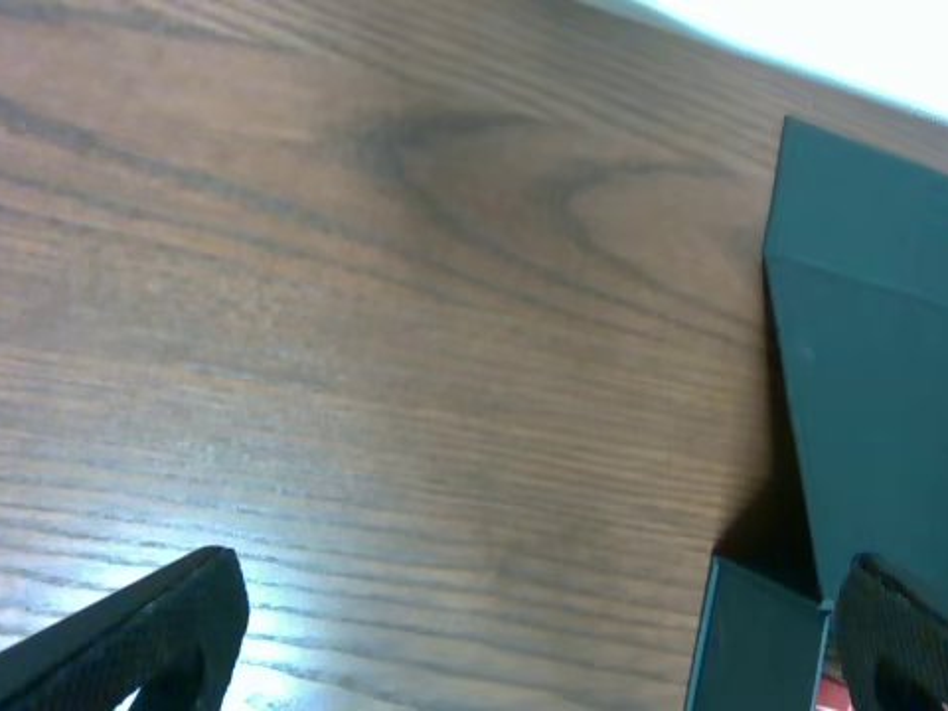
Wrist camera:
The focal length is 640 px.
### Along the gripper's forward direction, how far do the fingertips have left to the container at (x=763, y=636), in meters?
0.134 metres

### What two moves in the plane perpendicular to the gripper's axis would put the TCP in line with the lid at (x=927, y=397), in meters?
right 0.207 metres, down 0.096 metres

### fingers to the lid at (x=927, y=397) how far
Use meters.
0.319 metres

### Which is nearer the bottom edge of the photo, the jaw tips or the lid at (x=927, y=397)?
the jaw tips

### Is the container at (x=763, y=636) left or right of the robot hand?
right

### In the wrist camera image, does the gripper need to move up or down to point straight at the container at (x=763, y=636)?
down

